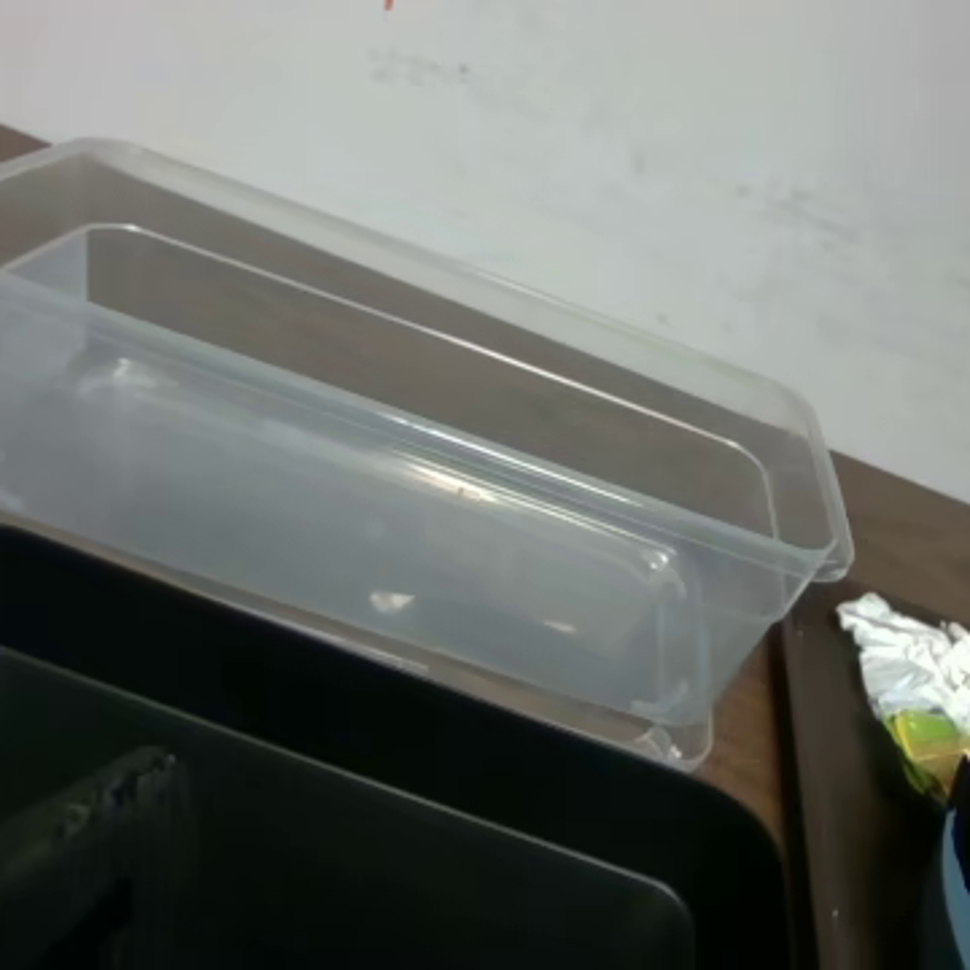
You're trying to reach the white tissue. Move left or right?
=> right
the depth at the white tissue? (Unit: cm)
=> 39.8 centimeters
